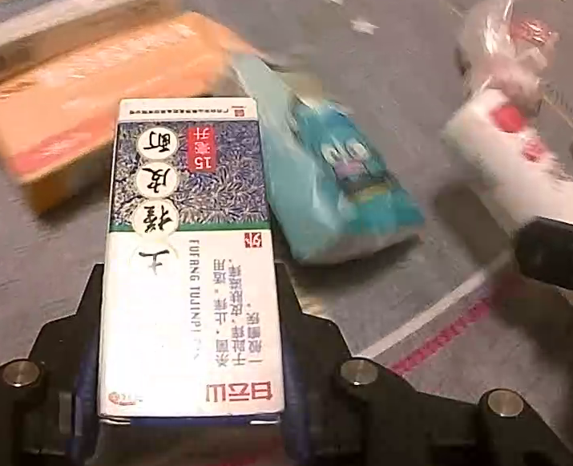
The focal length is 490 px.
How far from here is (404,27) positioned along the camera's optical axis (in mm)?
258

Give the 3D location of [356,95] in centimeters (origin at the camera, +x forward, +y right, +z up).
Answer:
(21.7, 3.3, 6.1)

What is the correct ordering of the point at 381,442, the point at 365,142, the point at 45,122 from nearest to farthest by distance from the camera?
the point at 381,442 → the point at 45,122 → the point at 365,142

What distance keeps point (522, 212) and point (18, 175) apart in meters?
0.159

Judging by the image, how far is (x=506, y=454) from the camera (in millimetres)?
68

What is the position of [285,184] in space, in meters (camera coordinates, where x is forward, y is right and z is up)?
(0.152, 0.000, 0.015)

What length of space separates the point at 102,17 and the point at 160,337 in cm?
13.4

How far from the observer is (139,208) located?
3.98 inches

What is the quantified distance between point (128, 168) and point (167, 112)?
0.018m

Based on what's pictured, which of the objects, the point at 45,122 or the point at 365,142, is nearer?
the point at 45,122

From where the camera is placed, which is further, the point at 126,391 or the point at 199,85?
the point at 199,85

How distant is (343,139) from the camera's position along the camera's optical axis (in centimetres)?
16.3

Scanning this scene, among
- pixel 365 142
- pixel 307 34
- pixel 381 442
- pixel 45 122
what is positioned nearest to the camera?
pixel 381 442

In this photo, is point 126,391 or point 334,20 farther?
point 334,20

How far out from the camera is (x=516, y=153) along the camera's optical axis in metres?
0.146

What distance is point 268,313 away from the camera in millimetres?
96

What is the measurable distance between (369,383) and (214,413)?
0.091 feet

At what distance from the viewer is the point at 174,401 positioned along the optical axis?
0.085 meters

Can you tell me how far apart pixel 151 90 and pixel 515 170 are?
0.127 m

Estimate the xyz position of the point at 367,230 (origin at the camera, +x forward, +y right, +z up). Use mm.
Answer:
(153, 25, 0)

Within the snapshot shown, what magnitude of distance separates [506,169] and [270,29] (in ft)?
0.463

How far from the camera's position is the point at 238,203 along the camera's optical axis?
0.106 metres

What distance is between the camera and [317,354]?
9.2 centimetres
